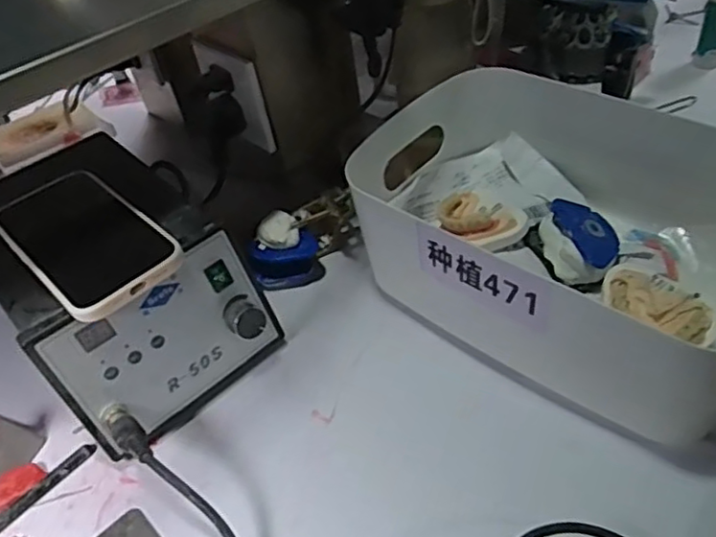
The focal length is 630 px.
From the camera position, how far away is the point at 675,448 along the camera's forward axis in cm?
38.2

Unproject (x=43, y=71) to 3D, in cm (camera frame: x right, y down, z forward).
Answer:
(-17.4, -11.0, 35.9)

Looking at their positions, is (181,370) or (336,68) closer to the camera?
(181,370)

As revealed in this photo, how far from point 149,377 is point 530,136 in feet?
1.227

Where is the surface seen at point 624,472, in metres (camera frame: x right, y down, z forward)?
(0.165, 0.126, 0.378)

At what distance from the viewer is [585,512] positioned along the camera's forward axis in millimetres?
367

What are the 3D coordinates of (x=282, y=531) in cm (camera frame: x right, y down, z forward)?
(-4.7, 16.4, 39.4)

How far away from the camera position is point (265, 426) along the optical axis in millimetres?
448

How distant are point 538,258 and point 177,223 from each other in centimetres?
26.9

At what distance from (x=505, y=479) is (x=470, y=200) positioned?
235 mm

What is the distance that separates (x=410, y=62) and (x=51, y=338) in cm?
44.1

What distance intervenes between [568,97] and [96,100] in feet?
1.891

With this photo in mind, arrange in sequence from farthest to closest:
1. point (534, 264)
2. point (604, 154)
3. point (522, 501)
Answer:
point (604, 154) > point (534, 264) > point (522, 501)

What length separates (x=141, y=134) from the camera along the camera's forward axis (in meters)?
0.731

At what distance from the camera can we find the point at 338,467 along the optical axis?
418 mm

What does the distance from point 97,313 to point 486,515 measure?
26.2cm

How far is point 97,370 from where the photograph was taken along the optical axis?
0.409 metres

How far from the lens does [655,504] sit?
14.33 inches

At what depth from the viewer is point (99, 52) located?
37.4 centimetres

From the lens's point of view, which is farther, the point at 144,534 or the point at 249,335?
the point at 249,335

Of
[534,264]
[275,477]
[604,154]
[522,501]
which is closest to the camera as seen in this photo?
[522,501]

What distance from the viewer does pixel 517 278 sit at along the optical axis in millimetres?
372

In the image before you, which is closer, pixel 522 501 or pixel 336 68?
pixel 522 501
